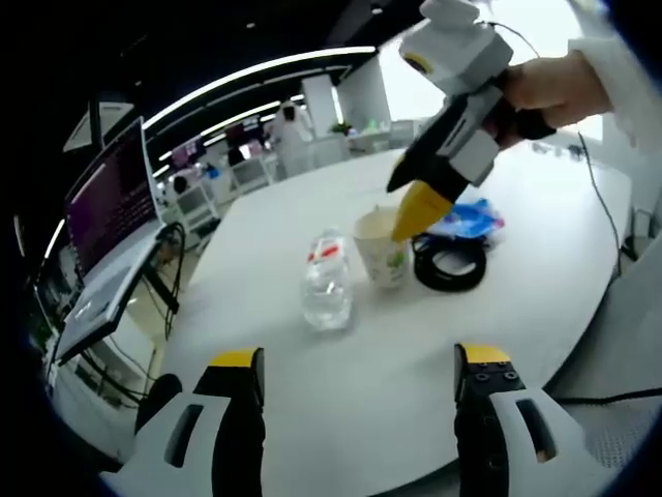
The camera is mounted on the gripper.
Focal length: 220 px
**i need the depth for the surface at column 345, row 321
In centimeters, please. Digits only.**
24.1

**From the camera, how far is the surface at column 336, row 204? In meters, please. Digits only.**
0.562

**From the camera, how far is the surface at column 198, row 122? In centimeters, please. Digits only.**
360.2

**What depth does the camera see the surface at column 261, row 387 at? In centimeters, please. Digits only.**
8.5

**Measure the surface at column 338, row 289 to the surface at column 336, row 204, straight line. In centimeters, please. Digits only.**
35.8

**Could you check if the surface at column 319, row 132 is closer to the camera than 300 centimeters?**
no

